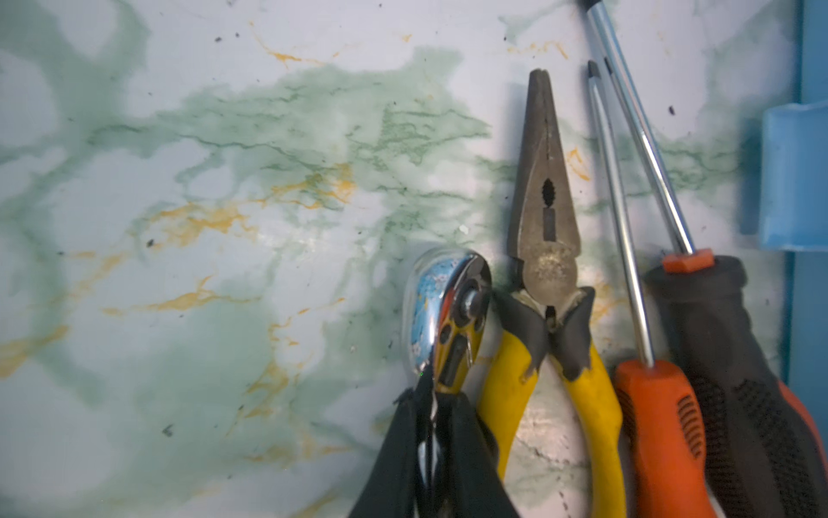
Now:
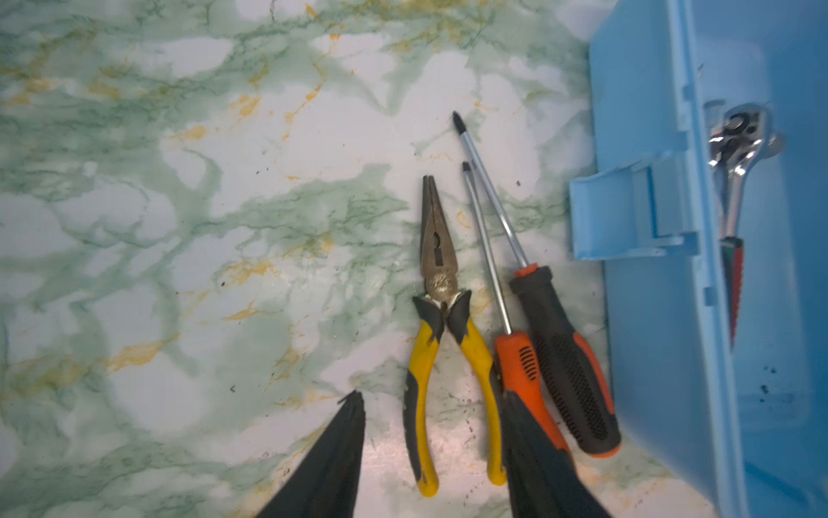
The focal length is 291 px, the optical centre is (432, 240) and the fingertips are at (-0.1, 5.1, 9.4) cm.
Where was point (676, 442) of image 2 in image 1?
out of view
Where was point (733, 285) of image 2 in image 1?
out of view
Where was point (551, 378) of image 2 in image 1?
[723, 452]
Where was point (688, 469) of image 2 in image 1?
out of view
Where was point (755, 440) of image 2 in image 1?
out of view
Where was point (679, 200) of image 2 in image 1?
out of view
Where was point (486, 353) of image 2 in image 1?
[614, 400]
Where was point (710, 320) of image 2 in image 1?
out of view
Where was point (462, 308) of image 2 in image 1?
[581, 320]
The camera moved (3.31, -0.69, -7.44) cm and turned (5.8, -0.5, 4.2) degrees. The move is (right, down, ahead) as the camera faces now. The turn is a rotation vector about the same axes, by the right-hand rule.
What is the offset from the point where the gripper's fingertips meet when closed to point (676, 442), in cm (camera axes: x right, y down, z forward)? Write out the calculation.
Match in image 1: out of view, so can't triangulate
Estimated depth ~ 13.2 cm
Right of the camera ~ 11.1 cm
Down from the camera ~ 8.6 cm
Offset = (right, down, depth) - fingertips = (11.1, 8.6, 13.2) - (-0.1, 5.1, 9.4) = (11.2, 3.5, 3.8) cm
Between the fingers? no
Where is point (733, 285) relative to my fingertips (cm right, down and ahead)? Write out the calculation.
Match in image 1: out of view, so can't triangulate
Estimated depth ~ 16.0 cm
Right of the camera = (x - centre x) * depth / focal length = (733 - 432) * 16.0 / 291 = 16.5 cm
Down from the camera = (y - centre y) * depth / focal length = (285 - 240) * 16.0 / 291 = 2.5 cm
Offset = (right, down, depth) - fingertips = (16.5, 2.5, 16.0) - (-0.1, 5.1, 9.4) = (16.6, -2.6, 6.6) cm
Between the fingers? no
